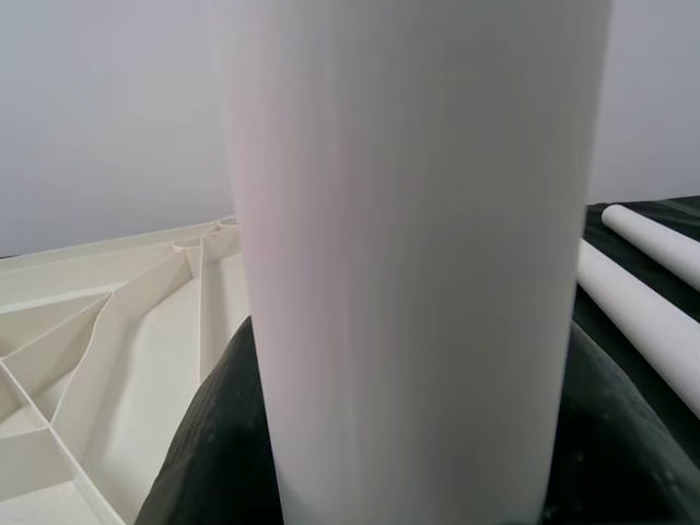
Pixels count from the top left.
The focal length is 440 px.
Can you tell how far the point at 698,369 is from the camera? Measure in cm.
19.6 cm
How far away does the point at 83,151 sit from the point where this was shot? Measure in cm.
52.7 cm
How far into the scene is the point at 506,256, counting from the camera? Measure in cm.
5.3 cm
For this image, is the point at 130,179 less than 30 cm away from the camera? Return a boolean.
false
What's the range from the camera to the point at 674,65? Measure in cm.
46.7 cm
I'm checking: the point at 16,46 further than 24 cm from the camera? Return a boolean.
true
